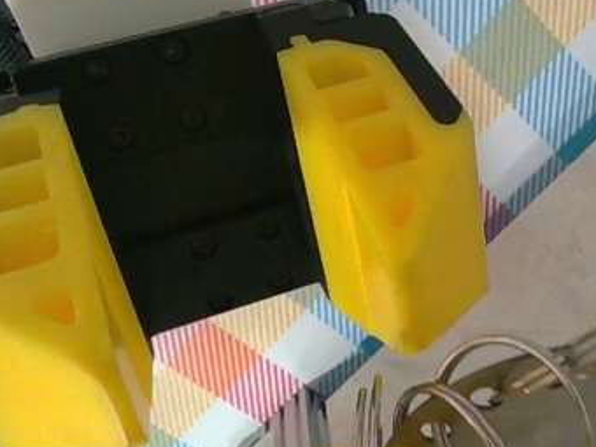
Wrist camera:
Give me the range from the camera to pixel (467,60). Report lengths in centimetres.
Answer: 75.4cm
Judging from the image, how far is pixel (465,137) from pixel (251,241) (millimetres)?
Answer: 71mm
